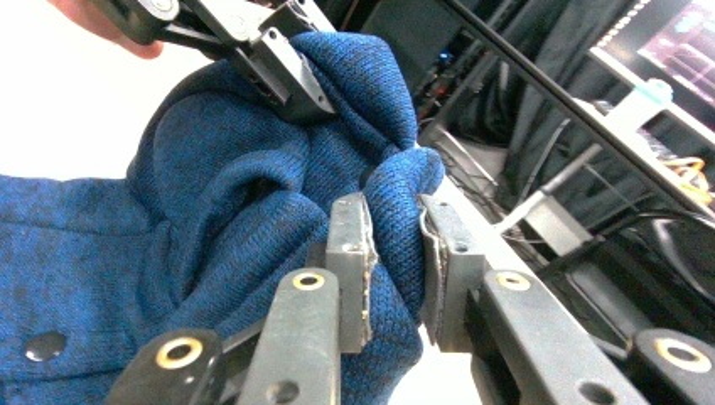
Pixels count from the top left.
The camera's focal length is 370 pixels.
Guess how far the point at (675, 324) is from the lens. -> ~104.8 centimeters
Estimate the camera's range to the point at (498, 378). -> ~6.5 centimeters
How far is the point at (402, 361) from me, looking through this camera? -> ~8.4 centimeters
the depth at the point at (678, 304)? -> ~105.1 centimeters
Camera distance of the point at (400, 49)? -> ~180.5 centimeters
what depth is the point at (629, 113) at -> ~102.7 centimeters
What is the true 3D distance from the point at (675, 324) to the point at (172, 149)? -> ~139.3 centimeters
